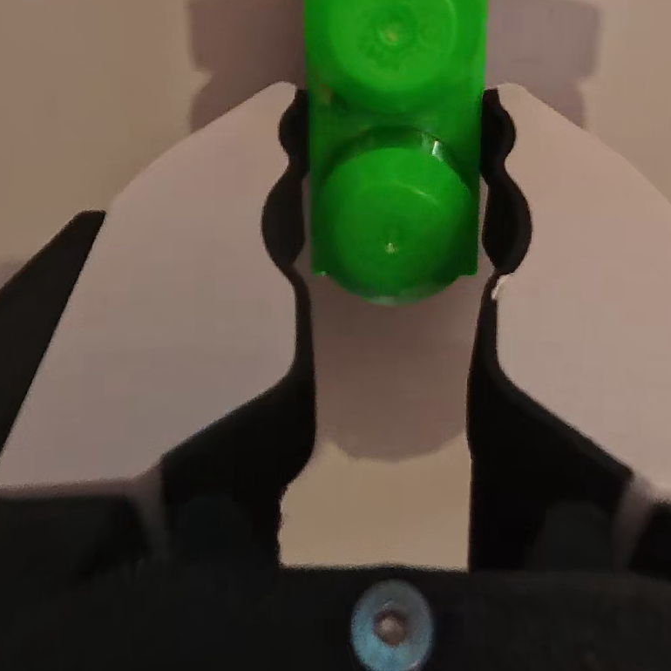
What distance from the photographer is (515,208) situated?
3.72 inches

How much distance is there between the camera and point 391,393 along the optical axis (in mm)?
214

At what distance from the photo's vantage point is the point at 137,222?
93 mm

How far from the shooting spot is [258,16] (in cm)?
16.3

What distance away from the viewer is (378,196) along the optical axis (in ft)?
0.342

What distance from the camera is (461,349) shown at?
206 millimetres

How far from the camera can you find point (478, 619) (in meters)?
0.057

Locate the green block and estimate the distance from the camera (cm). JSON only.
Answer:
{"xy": [391, 32], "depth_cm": 9.2}
